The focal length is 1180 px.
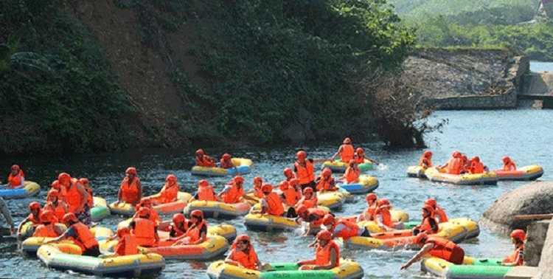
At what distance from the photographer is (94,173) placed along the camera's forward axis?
48500mm

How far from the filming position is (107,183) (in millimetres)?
45844

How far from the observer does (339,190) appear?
140ft

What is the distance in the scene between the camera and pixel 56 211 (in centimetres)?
3388

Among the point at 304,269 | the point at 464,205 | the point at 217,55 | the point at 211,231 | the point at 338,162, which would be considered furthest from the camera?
the point at 217,55

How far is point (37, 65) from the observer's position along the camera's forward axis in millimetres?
54438

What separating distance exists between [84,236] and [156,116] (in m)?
29.3

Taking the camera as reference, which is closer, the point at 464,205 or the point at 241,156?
the point at 464,205

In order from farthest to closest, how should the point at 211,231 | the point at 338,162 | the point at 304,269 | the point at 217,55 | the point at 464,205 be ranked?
the point at 217,55, the point at 338,162, the point at 464,205, the point at 211,231, the point at 304,269

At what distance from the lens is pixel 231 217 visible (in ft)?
125

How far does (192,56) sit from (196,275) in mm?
36420

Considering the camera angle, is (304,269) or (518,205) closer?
(304,269)

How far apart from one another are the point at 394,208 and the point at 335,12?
112 ft

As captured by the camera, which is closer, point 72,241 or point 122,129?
point 72,241

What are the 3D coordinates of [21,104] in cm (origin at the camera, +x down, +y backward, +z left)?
(-160, -5400, 1167)

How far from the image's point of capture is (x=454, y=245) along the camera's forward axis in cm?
2920

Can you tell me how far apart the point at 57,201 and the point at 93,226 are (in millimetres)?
1687

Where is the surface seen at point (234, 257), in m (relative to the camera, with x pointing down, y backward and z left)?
(2.81, -28.28, 1.00)

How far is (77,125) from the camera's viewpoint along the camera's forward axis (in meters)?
54.7

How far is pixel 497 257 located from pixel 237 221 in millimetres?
9498

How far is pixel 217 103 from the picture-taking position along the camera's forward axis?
63.0 meters

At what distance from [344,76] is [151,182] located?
2473 centimetres

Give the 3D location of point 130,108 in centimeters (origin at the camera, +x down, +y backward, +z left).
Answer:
(-154, -5800, 718)
